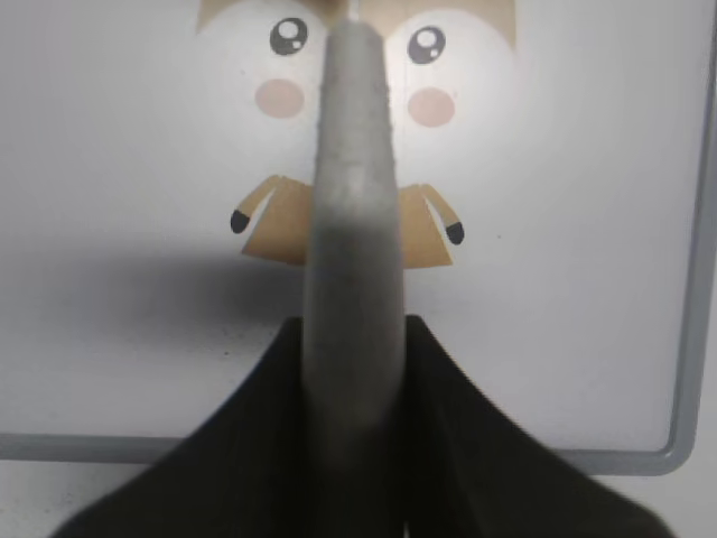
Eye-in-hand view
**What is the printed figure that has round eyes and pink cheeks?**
A cartoon animal character

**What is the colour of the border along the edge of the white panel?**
The border is grey.

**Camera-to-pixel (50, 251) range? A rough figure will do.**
16 cm

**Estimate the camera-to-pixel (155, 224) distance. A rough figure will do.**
16 cm

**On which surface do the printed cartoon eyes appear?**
On the white panel

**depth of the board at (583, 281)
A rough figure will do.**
16 cm

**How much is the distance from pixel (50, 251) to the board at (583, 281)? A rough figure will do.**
16 cm

